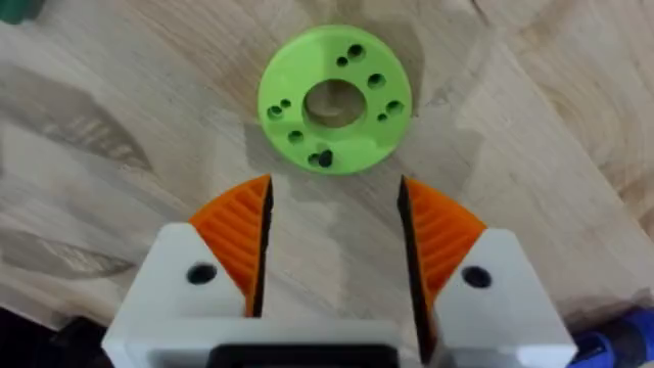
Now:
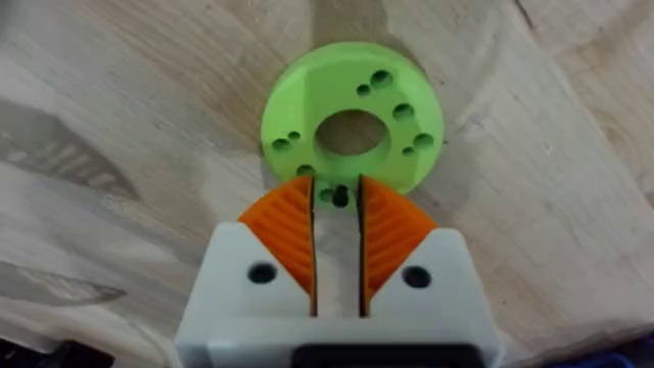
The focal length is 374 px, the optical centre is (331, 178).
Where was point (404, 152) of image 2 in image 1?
[379, 118]
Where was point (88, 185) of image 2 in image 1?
[108, 156]
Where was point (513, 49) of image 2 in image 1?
[467, 31]
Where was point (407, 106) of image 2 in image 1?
[379, 76]
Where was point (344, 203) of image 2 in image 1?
[328, 164]
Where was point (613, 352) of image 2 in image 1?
[591, 331]
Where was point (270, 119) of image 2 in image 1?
[265, 88]
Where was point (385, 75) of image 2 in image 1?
[360, 49]
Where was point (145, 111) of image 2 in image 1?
[161, 87]
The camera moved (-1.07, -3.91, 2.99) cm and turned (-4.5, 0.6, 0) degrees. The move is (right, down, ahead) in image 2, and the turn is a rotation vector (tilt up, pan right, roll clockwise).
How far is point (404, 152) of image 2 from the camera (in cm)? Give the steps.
In image 1: (379, 118)
Lens distortion: small
Corrected for the turn = (379, 118) rotated by (4.5, -0.6, 0) degrees = (376, 88)
Shift in y = 88 − 152 = -64 px
Pixels from centre = 88 − 178 = -90 px
Depth = (focal length × move down − pixels from centre × move ahead) / shift = (374 × (-3.91) − (-90) × 2.99) / (-64) = (-1462.34 − (-269.1)) / (-64) = -1193.24 / (-64) = 18.6 cm
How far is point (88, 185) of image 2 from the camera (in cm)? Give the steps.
In image 1: (108, 156)
Lens distortion: small
Corrected for the turn = (108, 156) rotated by (4.5, -0.6, 0) degrees = (101, 126)
Shift in y = 126 − 185 = -59 px
Pixels from centre = 126 − 178 = -52 px
Depth = (focal length × move down − pixels from centre × move ahead) / shift = (374 × (-3.91) − (-52) × 2.99) / (-59) = (-1462.34 − (-155.48)) / (-59) = -1306.86 / (-59) = 22.2 cm
